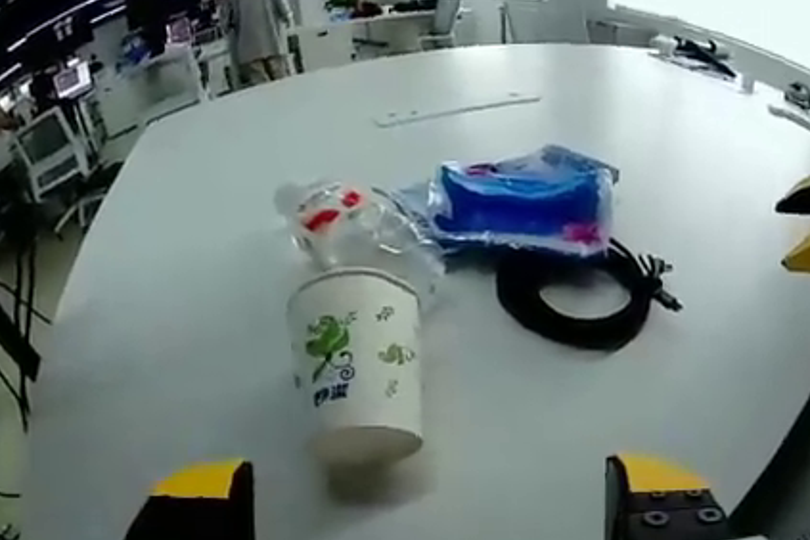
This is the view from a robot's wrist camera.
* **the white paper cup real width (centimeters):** 5.7
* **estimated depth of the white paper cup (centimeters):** 18.2
